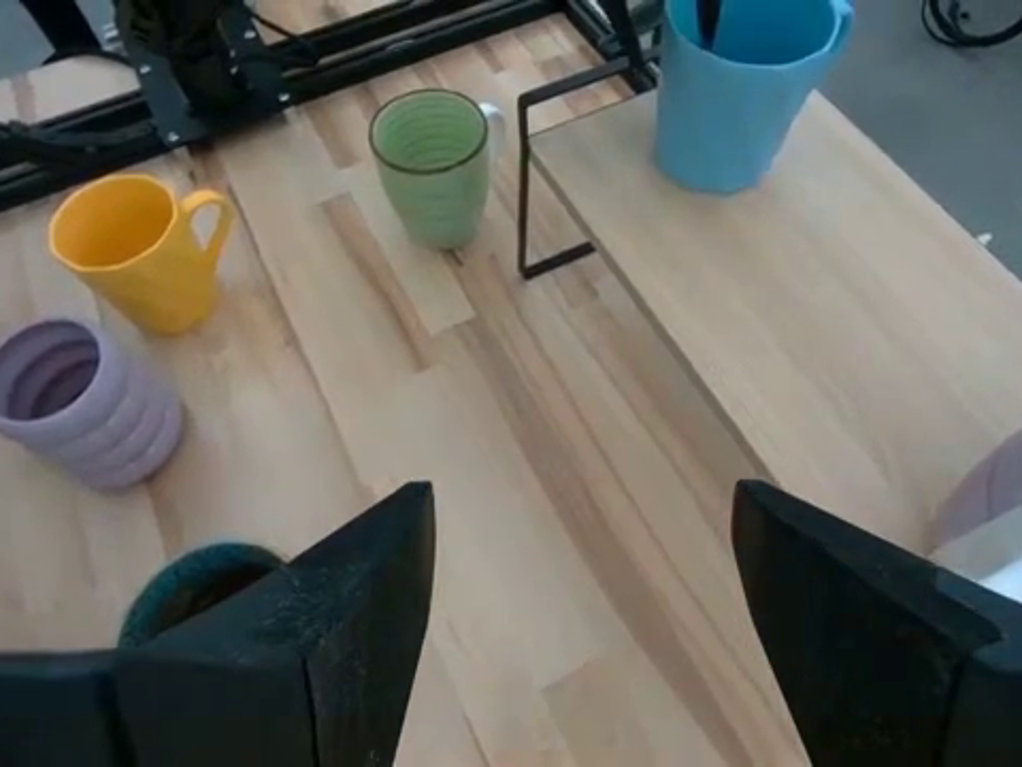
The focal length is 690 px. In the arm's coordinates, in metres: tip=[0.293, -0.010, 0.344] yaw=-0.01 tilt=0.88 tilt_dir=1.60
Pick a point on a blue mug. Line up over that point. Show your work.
Blue mug: pixel (737, 86)
Going straight down, the gripper lands at: (570, 709)
Offset right in the image ≈ 0.088 m
Offset up in the image ≈ 0.265 m
Image right, in the arm's axes = (cos(yaw), sin(yaw)) = (cos(-0.01), sin(-0.01)) = (1.000, -0.010)
Image up, in the arm's axes = (-sin(yaw), cos(yaw)) = (0.010, 1.000)
Move = offset right × image right + offset up × image up = 0.088 × (1.000, -0.010) + 0.265 × (0.010, 1.000) = (0.091, 0.264) m
Target = tip + move = (0.293, -0.010) + (0.091, 0.264) = (0.384, 0.254) m
Distance to move = √(0.091² + 0.264²) = 0.279 m
Lined up before moving (within 0.02 m)? 0.279 ≥ 0.02, so no
